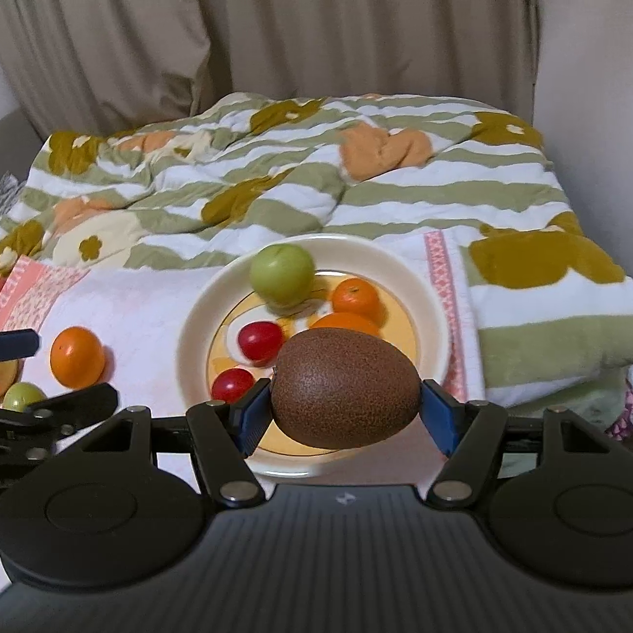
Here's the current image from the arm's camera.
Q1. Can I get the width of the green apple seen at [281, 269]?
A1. 5.0 cm.

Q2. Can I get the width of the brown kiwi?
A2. 5.3 cm.

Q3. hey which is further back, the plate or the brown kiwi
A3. The plate.

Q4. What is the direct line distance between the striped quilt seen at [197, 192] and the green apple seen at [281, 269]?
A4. 62.3 cm.

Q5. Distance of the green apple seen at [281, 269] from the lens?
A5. 27.0 cm.

